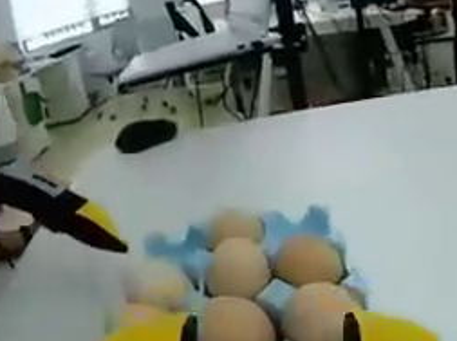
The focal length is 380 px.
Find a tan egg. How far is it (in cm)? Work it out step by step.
Position in the image: (306, 258)
Edge pixels: (275, 263), (339, 256)
Span in pixels = sqrt((339 - 275)^2 + (263 - 256)^2) = 64 px
Physical span ≈ 3.8 cm
Distance = focal length * physical span / span in pixels = 380 * 3.8 / 64 = 22.6 cm
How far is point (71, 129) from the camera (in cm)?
358.3
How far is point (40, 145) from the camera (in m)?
3.072
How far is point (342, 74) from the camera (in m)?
2.111
